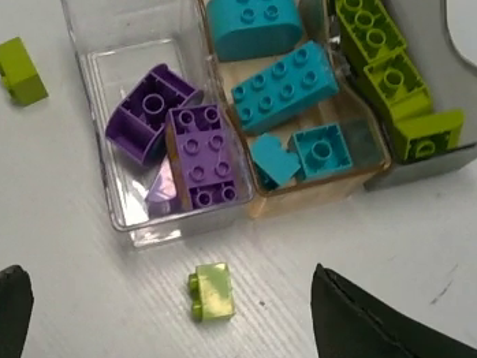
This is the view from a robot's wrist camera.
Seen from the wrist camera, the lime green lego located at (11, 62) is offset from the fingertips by five inches left.
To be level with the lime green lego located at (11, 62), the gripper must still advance nine inches.
